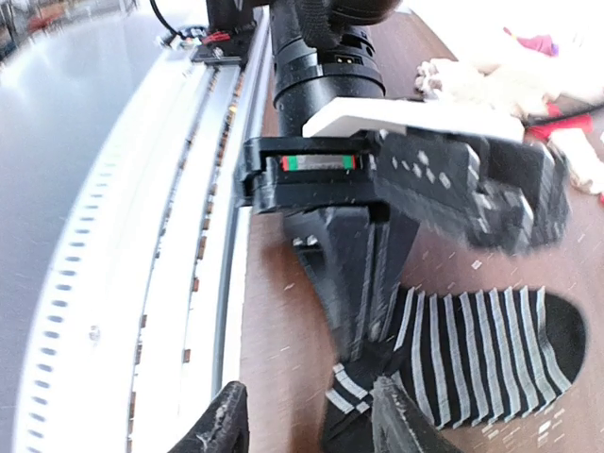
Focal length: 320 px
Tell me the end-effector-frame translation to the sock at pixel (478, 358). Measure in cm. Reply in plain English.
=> It's 9.9 cm right, 4.7 cm down and 5.0 cm forward.
